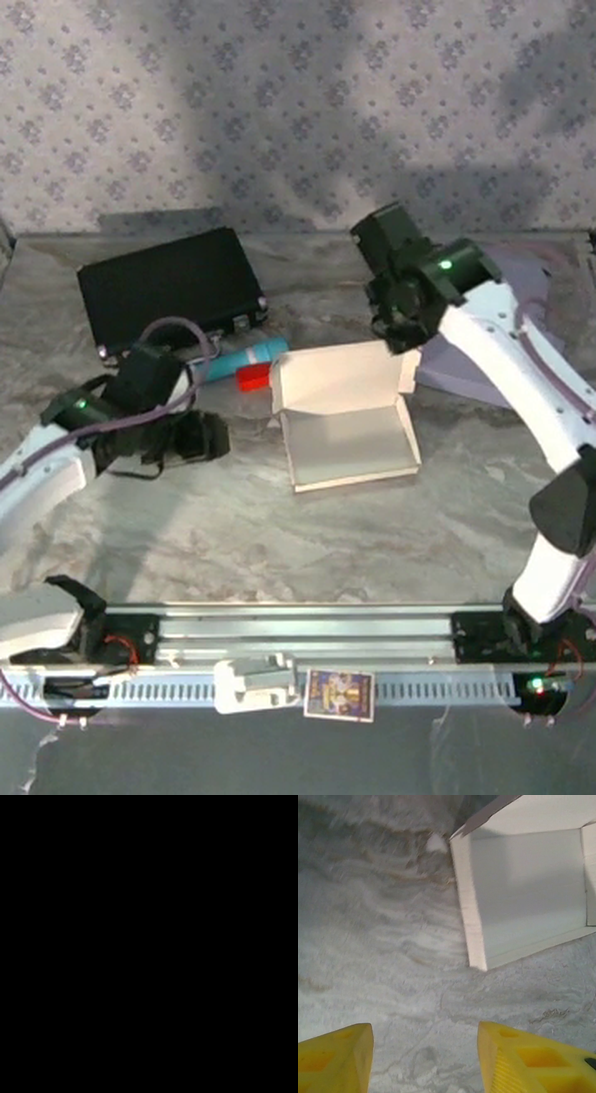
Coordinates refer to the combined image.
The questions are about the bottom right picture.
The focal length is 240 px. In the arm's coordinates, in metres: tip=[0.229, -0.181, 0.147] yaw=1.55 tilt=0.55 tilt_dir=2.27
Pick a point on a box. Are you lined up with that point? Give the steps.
Box: at (529, 888)
Spot straight below the gripper: (360, 970)
Error right in the picture ~ 0.196 m
Error up in the picture ~ 0.082 m
Picture right, in the arm's axes = (cos(yaw), sin(yaw)) = (cos(1.55), sin(1.55)) = (0.021, 1.000)
Picture up, in the arm's axes = (-sin(yaw), cos(yaw)) = (-1.000, 0.021)
Move = error right * picture right + error up * picture up = 0.196 * (0.021, 1.000) + 0.082 * (-1.000, 0.021) = (-0.078, 0.198) m
Target = tip + move = (0.229, -0.181) + (-0.078, 0.198) = (0.151, 0.017) m
Length of the move = sqrt((-0.078)**2 + 0.198**2) = 0.213 m
Lined up (within 0.02 m)? 0.213 >= 0.02, so no
